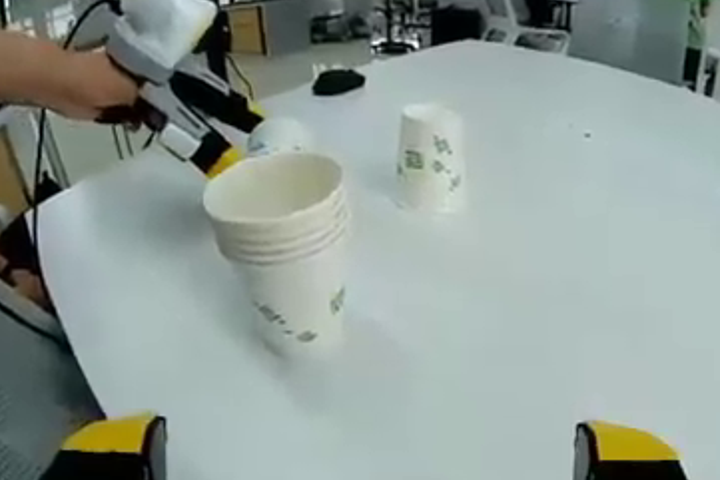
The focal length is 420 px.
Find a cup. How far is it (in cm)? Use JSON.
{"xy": [433, 160], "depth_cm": 35.4}
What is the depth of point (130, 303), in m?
0.293
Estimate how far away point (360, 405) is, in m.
0.219
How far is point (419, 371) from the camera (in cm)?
23.6
